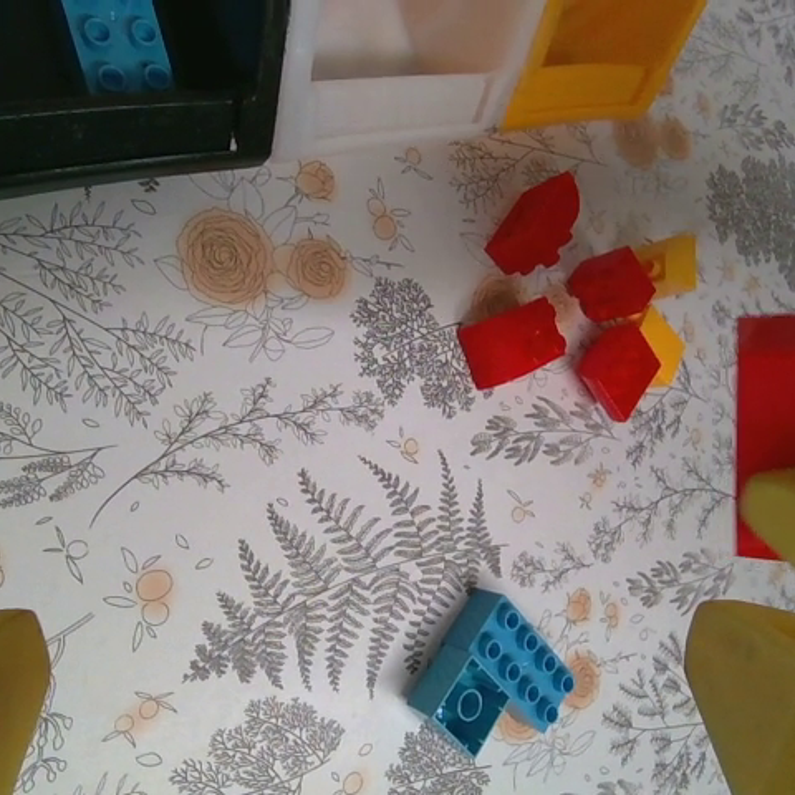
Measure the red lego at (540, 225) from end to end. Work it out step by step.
Real size ≈ 5.6 cm
Opposite edges: (508, 271), (574, 178)
Apparent size = √((574 − 508)² + (271 − 178)²) = 114 px
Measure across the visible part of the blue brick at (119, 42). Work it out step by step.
Real size ≈ 3.1 cm
Opposite edges: (76, 55), (159, 31)
Apparent size = √((159 − 76)² + (55 − 31)²) = 86 px
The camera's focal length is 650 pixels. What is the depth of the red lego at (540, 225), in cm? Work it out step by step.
Depth = focal length × real size ÷ apparent size = 650 × 5.6 ÷ 114 = 31.9 cm
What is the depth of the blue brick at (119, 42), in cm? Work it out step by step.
Depth = focal length × real size ÷ apparent size = 650 × 3.1 ÷ 86 = 23.4 cm
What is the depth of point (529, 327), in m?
0.313
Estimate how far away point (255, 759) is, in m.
0.248
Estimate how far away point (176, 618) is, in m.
0.237
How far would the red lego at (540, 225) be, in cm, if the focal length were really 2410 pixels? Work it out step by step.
Depth = focal length × real size ÷ apparent size = 2410 × 5.6 ÷ 114 = 118.4 cm
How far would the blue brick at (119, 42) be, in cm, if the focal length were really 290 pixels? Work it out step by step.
Depth = focal length × real size ÷ apparent size = 290 × 3.1 ÷ 86 = 10.5 cm
